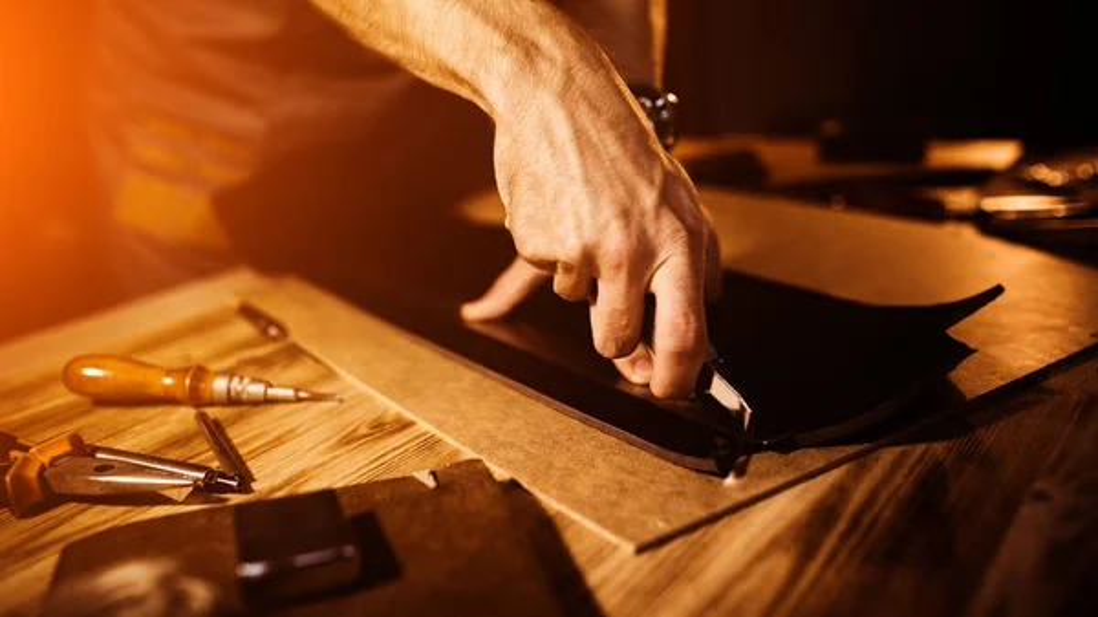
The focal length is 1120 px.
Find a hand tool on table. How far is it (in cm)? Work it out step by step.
Location: (172, 385)
Edges: (63, 374), (337, 400)
Size in pixels = sqrt((337 - 63)^2 + (400 - 374)^2) = 275 px
Real size ≈ 14.4 cm
Distance from the camera = focal length * real size / size in pixels = 1120 * 14.4 / 275 = 58.6 cm
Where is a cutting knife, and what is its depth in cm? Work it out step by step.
Location: (721, 390)
Edges: (705, 361), (749, 431)
Size in pixels = sqrt((749 - 705)^2 + (431 - 361)^2) = 83 px
Real size ≈ 3.8 cm
Distance from the camera = focal length * real size / size in pixels = 1120 * 3.8 / 83 = 51.3 cm
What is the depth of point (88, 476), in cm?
49.7
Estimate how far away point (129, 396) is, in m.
0.588
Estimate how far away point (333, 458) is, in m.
0.529
